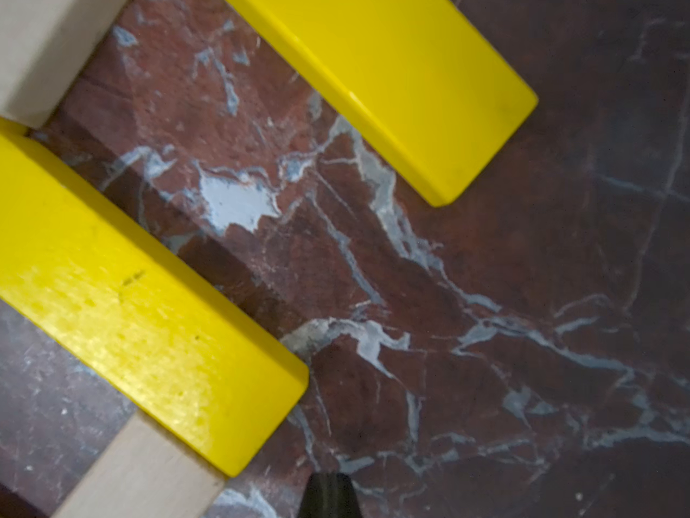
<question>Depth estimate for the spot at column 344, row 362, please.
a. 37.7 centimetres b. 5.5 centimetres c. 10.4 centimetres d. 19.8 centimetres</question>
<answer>c</answer>
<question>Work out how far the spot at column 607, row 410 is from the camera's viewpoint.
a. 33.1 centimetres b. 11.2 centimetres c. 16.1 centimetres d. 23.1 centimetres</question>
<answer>b</answer>
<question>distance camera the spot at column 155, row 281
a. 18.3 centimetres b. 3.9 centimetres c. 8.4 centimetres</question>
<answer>c</answer>
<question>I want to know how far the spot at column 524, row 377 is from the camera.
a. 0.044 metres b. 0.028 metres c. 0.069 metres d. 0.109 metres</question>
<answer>d</answer>
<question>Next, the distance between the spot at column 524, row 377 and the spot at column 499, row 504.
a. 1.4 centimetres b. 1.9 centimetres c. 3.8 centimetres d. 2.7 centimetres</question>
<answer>c</answer>
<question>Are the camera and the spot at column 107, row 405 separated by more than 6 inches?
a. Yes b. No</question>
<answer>b</answer>
